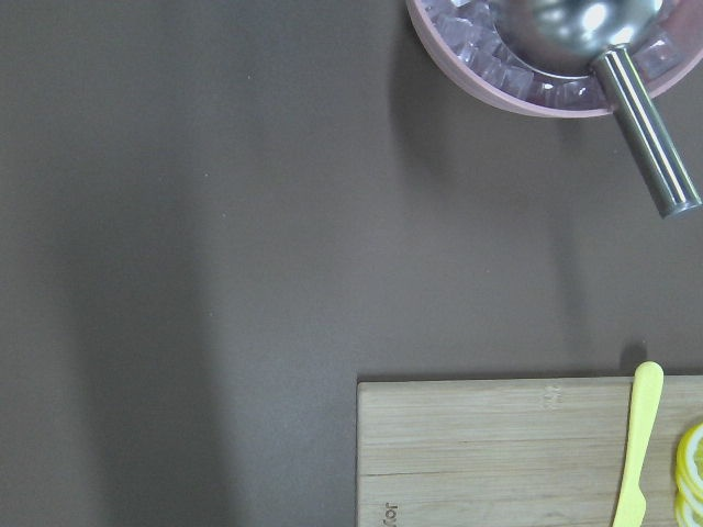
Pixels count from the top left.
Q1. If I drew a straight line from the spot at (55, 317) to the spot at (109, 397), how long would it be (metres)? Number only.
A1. 0.07

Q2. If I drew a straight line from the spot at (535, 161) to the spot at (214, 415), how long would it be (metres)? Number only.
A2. 0.30

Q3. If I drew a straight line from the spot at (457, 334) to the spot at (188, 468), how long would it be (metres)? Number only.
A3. 0.22

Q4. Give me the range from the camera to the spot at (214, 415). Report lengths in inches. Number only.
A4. 15

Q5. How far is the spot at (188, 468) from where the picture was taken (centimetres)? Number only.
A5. 37

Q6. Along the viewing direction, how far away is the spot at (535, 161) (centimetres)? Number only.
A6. 38

